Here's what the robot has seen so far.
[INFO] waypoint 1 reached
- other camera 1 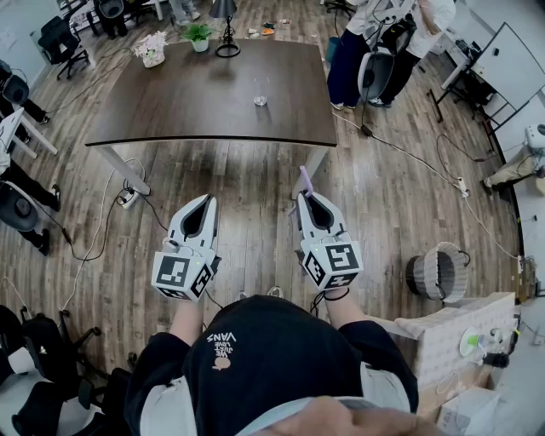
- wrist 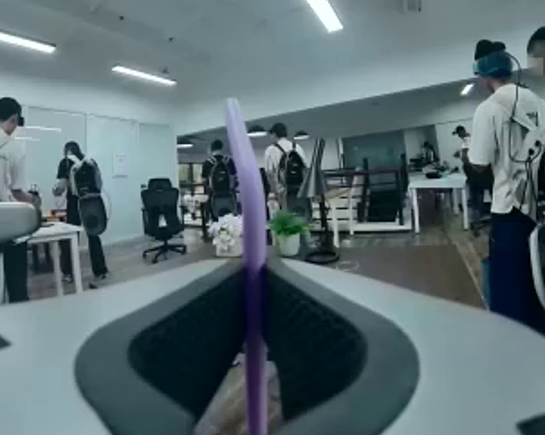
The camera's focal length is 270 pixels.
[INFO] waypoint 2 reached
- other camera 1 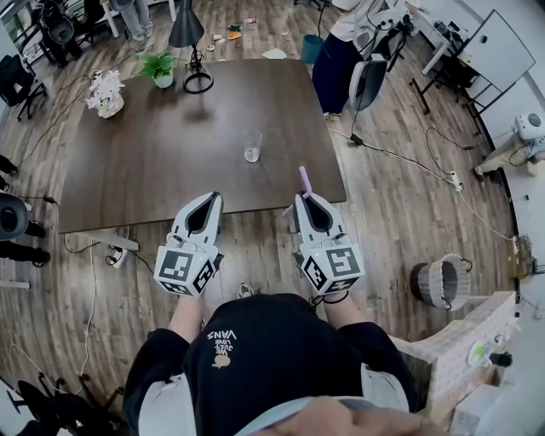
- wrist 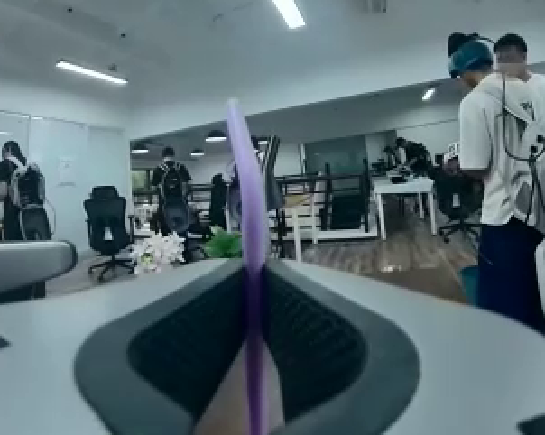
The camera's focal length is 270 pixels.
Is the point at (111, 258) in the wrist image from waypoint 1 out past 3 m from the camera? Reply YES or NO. YES
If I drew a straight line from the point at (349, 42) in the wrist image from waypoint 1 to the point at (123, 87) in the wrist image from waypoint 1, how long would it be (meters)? 4.4
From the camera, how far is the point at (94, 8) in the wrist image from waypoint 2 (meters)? 2.6
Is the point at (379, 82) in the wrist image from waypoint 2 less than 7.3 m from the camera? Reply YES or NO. YES
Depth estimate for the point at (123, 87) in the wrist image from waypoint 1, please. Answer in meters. 4.6
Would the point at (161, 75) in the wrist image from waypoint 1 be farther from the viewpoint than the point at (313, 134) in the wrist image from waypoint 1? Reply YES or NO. NO
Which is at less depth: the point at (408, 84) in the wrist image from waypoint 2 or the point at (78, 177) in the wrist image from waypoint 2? point at (408, 84) in the wrist image from waypoint 2
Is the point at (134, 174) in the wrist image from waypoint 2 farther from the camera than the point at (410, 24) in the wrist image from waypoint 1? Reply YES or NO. YES
